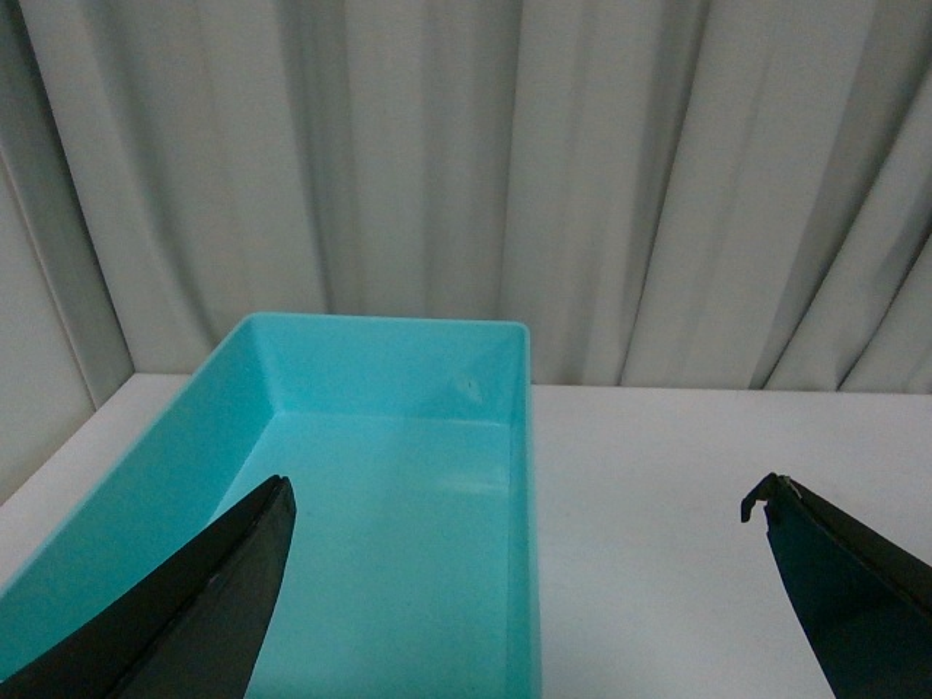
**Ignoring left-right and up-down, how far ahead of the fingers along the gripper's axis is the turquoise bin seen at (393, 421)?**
35.5cm.

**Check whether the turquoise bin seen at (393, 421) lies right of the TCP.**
Nope.

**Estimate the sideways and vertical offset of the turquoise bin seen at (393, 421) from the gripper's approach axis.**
7.4cm to the left, then 24.7cm down.

